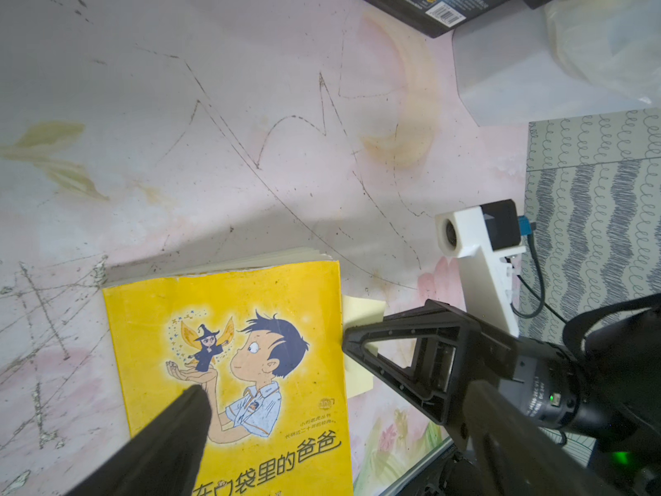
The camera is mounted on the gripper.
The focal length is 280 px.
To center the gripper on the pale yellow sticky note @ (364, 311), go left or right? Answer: Easy: right.
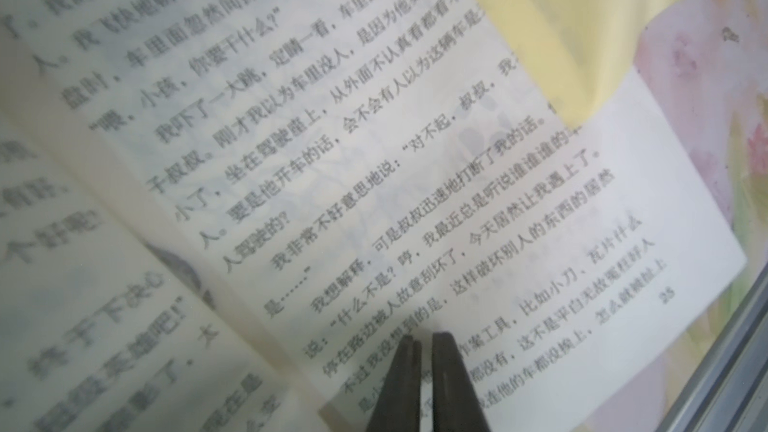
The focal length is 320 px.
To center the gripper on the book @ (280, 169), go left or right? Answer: Easy: left.
